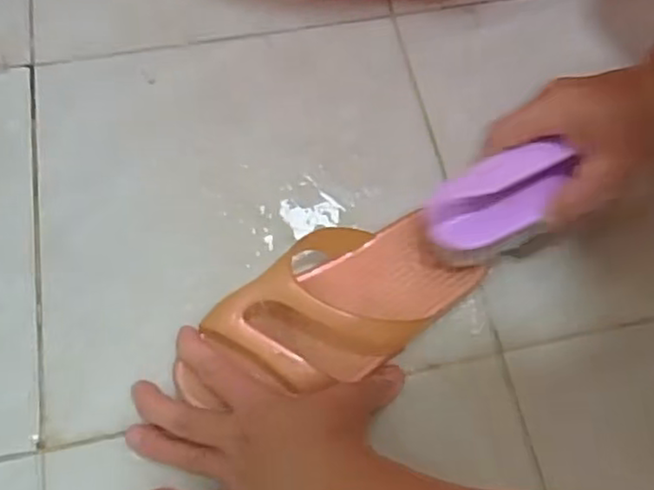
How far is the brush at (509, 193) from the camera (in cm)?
45.3
